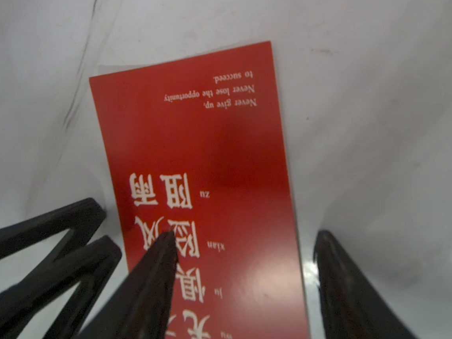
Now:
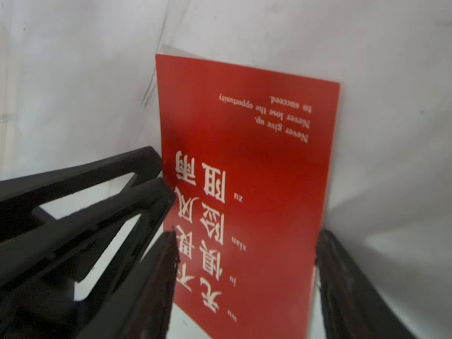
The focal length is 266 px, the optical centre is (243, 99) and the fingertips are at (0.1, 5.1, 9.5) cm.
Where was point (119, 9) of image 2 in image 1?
[34, 29]
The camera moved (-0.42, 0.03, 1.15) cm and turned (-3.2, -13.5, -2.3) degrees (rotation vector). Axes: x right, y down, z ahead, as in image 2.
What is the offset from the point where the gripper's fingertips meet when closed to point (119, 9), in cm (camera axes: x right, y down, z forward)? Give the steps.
Same point in image 1: (34, 29)
Lens distortion: small
With the camera's turn undone = (34, 29) rotated by (3.2, 13.5, 2.3) degrees = (121, 17)
Disparity in y = 17 − 9 = 8 px, too small to triangulate
Estimated depth ≈ 15.9 cm
Right of the camera ≈ -7.4 cm
Down from the camera ≈ -5.0 cm
Offset = (right, down, depth) − fingertips = (-7.4, -5.0, 15.9) − (0.1, 5.1, 9.5) = (-7.5, -10.1, 6.4) cm
If I closed now, would that point be between the fingertips? no
